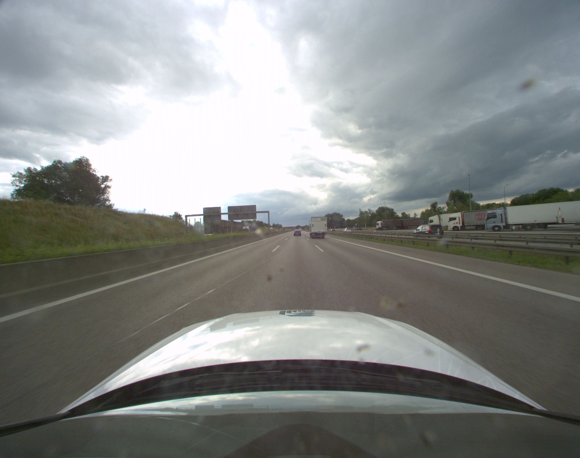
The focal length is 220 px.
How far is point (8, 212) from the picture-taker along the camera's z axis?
104ft

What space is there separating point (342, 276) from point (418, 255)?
666 centimetres

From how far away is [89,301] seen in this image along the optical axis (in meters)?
4.90

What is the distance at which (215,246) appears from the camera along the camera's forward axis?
1615 cm

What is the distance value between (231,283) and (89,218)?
53.1 metres

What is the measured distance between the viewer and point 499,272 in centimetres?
695

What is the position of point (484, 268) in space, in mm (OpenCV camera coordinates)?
(6709, 1409, 7647)

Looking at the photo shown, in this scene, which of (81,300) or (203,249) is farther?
(203,249)

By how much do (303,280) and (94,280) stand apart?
6.21 m

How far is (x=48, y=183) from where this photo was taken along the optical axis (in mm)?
68441

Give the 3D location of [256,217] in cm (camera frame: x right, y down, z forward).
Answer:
(-1138, -326, 6676)

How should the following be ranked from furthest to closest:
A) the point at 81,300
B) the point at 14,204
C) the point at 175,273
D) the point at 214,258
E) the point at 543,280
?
the point at 14,204, the point at 214,258, the point at 175,273, the point at 543,280, the point at 81,300

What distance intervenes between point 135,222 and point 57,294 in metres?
59.0

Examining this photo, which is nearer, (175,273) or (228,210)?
(175,273)

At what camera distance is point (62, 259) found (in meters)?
5.72

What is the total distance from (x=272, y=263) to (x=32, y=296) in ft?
22.5

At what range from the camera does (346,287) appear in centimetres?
558

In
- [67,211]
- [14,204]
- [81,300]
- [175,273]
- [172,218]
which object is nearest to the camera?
[81,300]

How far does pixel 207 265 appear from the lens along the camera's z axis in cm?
967

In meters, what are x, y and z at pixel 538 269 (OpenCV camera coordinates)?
(8.24, 1.38, 7.31)

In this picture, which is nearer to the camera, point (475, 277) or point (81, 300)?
point (81, 300)

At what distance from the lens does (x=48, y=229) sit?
3291 cm

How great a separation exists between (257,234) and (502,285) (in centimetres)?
3006
